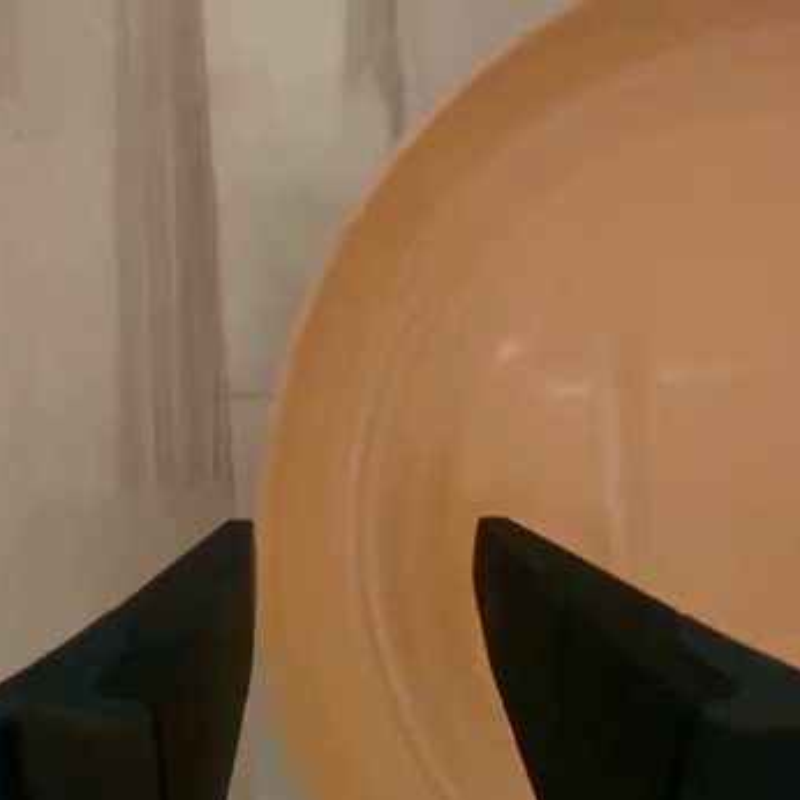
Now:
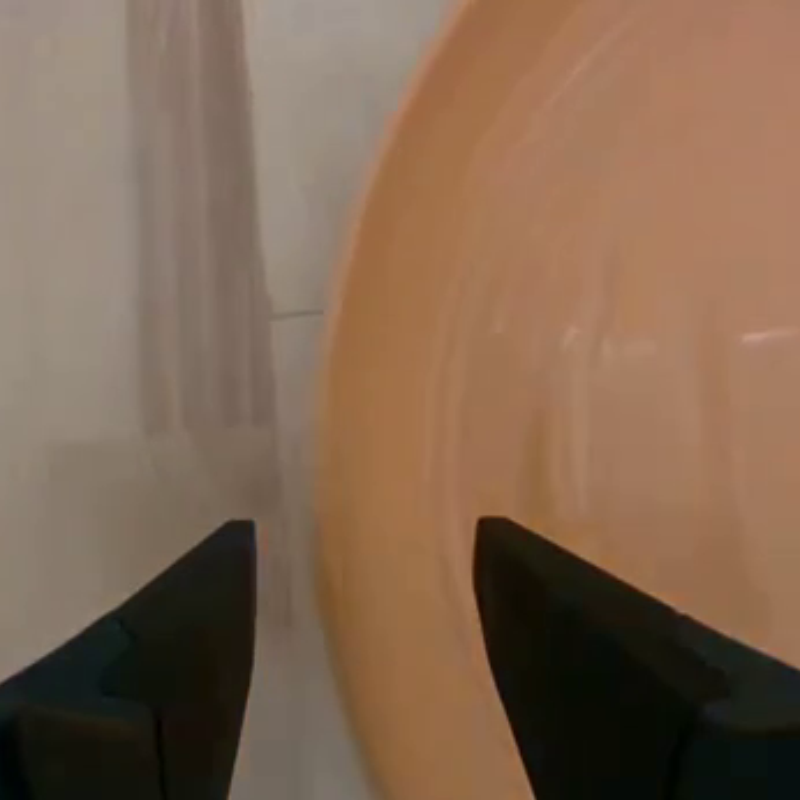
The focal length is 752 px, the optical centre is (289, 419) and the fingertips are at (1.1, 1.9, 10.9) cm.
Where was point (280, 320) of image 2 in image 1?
[239, 399]
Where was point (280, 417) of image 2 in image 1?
[237, 476]
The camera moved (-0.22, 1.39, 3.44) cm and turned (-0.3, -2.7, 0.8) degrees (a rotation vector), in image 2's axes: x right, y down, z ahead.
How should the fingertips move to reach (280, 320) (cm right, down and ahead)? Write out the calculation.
In image 1: (239, 399)
Lens distortion: small
With the camera's turn undone = (239, 399) rotated by (0.3, 2.7, -0.8) degrees = (274, 396)
Shift in y = 396 - 320 = 76 px
Pixels from centre = 396 - 419 = -23 px
Depth = (focal length · move down - pixels from centre · move ahead) / shift = (752 · 1.39 - (-23) · 3.44) / 76 = (1045.28 - (-79.12)) / 76 = 1124.4 / 76 = 14.8 cm
Right of the camera = (x - centre x) · depth / focal length = (280 - 289) · 14.8 / 752 = -0.2 cm
Down from the camera = (y - centre y) · depth / focal length = (320 - 419) · 14.8 / 752 = -1.9 cm
From the fingertips = (right, down, depth) - fingertips = (-0.2, -1.9, 14.8) - (1.1, 1.9, 10.9) = (-1.3, -3.8, 3.9) cm
Between the fingers? no
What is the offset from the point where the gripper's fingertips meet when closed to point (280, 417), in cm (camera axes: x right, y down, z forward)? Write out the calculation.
In image 1: (237, 476)
Lens distortion: small
With the camera's turn undone = (237, 476) rotated by (0.3, 2.7, -0.8) degrees = (273, 472)
Shift in y = 472 - 417 = 55 px
Pixels from centre = 472 - 419 = 53 px
Depth = (focal length · move down - pixels from centre · move ahead) / shift = (752 · 1.39 - 53 · 3.44) / 55 = (1045.28 - 182.32) / 55 = 862.96 / 55 = 15.7 cm
Right of the camera = (x - centre x) · depth / focal length = (280 - 289) · 15.7 / 752 = -0.2 cm
Down from the camera = (y - centre y) · depth / focal length = (417 - 419) · 15.7 / 752 = 0.0 cm
From the fingertips = (right, down, depth) - fingertips = (-0.2, 0.0, 15.7) - (1.1, 1.9, 10.9) = (-1.3, -1.9, 4.8) cm
Between the fingers? no
